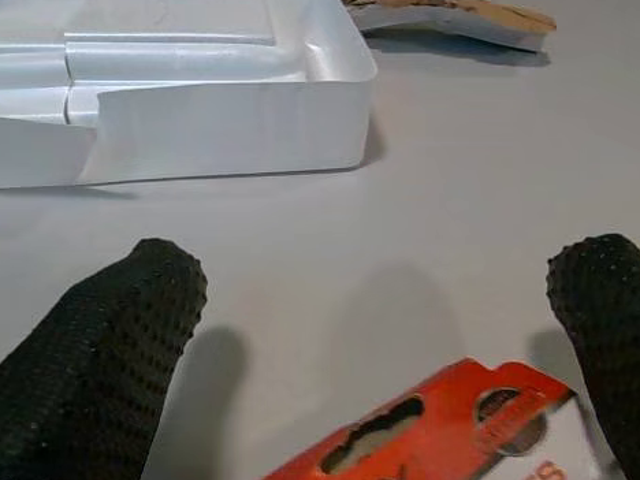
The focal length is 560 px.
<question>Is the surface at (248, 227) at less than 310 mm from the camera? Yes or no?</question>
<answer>yes</answer>
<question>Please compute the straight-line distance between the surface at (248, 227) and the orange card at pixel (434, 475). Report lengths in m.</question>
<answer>I'd say 0.087 m.</answer>
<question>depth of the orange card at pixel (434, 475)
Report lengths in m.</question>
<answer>0.092 m.</answer>
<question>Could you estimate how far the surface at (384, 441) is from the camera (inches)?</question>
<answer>The surface at (384, 441) sits about 3.8 in away.</answer>
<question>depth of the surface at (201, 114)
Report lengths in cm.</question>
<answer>Its depth is about 15.8 cm.</answer>
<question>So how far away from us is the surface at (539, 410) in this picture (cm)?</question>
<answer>About 10.0 cm from the camera.</answer>
